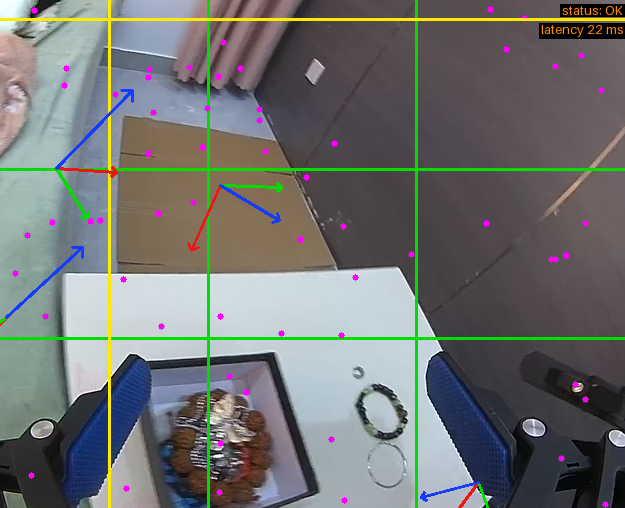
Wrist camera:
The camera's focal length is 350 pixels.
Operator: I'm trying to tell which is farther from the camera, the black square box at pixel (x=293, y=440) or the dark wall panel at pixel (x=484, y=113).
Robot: The farther one is the dark wall panel.
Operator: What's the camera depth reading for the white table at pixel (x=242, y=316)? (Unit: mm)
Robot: Estimated at 334 millimetres.
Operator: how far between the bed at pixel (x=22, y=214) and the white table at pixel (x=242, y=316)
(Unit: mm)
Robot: Approximately 260 millimetres.
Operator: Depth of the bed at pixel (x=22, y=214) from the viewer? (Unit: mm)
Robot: Its depth is about 262 millimetres.
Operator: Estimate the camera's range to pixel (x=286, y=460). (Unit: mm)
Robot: Looks like 229 millimetres.
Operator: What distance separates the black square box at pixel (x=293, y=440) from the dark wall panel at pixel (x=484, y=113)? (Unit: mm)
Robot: It's about 843 millimetres.
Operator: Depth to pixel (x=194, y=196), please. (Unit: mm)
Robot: The camera is 1046 millimetres from pixel (x=194, y=196).
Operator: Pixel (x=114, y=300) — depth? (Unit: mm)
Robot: Roughly 269 millimetres from the viewpoint.
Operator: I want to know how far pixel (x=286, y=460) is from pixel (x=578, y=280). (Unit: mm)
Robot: My estimate is 676 millimetres.
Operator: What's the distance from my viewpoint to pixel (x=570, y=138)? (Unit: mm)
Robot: Close to 571 millimetres.
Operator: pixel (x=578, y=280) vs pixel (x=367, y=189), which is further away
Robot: Pixel (x=367, y=189), it's more distant.
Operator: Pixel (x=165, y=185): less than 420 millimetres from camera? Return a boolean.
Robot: False
